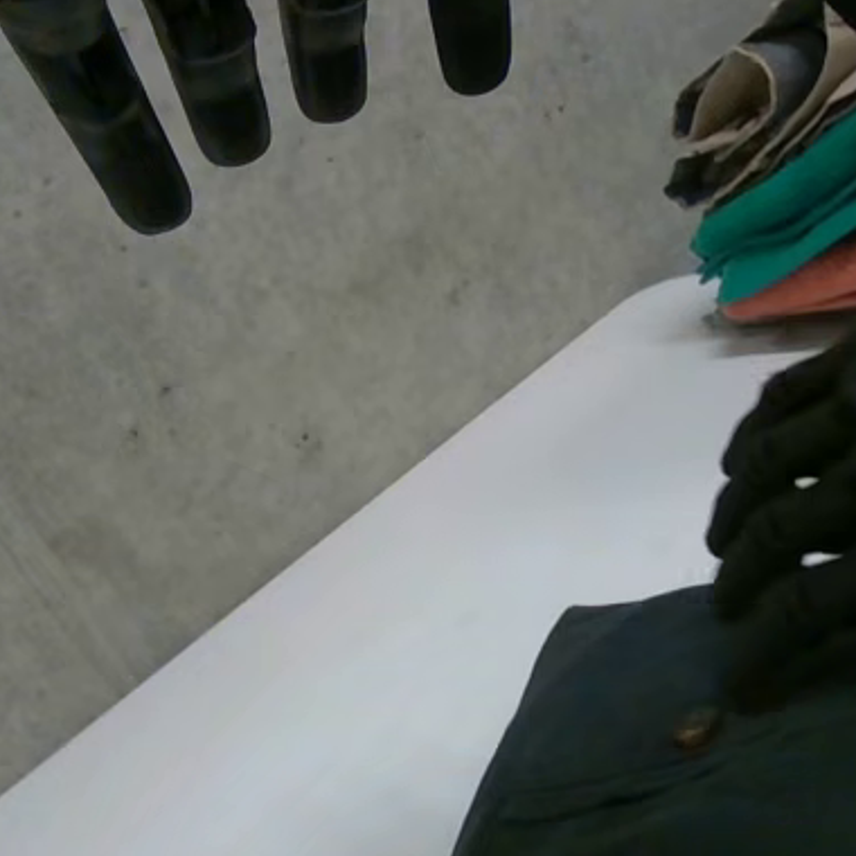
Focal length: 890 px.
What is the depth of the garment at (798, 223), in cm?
58.7
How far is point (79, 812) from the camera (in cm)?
49.9
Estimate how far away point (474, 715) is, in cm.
40.6
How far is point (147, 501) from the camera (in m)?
0.64
